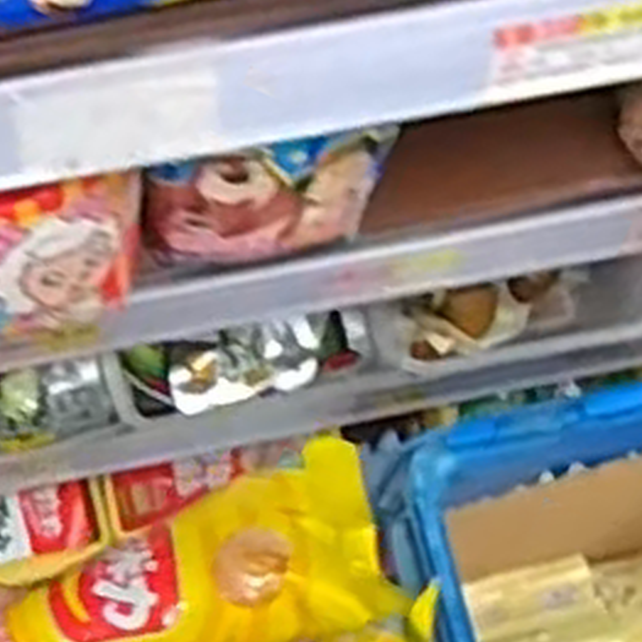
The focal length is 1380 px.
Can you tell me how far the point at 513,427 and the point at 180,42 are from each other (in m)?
0.378

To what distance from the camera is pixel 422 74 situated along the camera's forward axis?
1.679ft

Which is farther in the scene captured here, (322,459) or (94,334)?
(94,334)

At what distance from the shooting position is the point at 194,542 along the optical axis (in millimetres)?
420

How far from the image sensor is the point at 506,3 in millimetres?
499

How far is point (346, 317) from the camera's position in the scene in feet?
2.571

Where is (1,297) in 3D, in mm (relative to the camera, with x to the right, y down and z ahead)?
(-130, -10, 556)

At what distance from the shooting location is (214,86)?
485mm

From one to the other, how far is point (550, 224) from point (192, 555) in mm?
325

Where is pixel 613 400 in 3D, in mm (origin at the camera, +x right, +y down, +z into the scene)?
(161, 46, 791)

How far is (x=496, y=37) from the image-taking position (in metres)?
0.508

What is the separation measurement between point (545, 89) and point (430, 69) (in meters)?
0.045

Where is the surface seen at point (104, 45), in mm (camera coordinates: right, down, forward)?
(-71, -89, 459)

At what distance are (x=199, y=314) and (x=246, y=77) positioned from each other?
0.606 ft

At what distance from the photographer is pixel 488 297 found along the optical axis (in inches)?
33.93

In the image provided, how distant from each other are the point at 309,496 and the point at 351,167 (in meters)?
0.193

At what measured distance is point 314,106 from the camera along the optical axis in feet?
1.672

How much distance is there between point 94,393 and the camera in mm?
720

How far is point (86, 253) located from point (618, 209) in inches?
10.43
